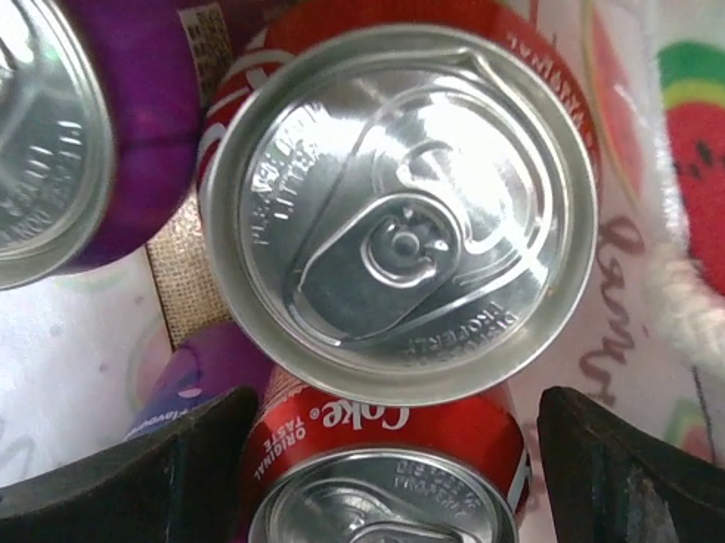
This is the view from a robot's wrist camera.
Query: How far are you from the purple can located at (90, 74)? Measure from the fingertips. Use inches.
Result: It's 3.9 inches.
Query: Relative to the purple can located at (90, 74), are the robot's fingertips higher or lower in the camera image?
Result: The robot's fingertips are lower in the camera image.
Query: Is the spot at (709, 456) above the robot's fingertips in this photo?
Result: No.
